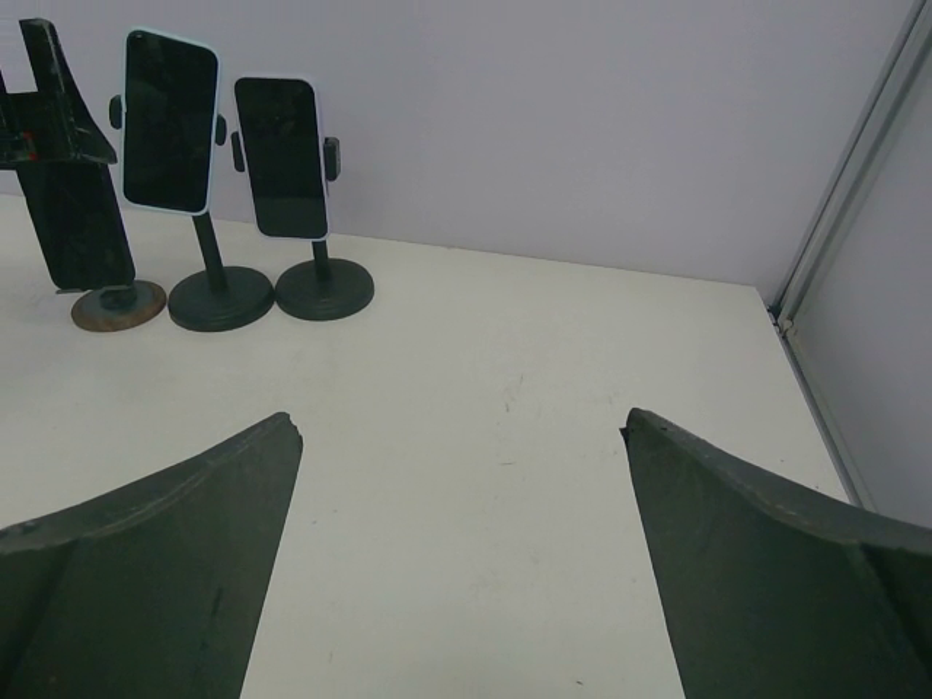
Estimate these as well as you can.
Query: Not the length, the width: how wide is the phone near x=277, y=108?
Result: Probably around 7.1 cm.
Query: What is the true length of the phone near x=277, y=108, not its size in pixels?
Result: Estimated 14.3 cm.
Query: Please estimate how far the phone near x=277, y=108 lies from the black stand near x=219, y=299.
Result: My estimate is 22.6 cm.
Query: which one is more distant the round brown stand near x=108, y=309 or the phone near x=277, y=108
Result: The round brown stand.
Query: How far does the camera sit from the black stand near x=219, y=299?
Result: Maybe 61.6 cm.
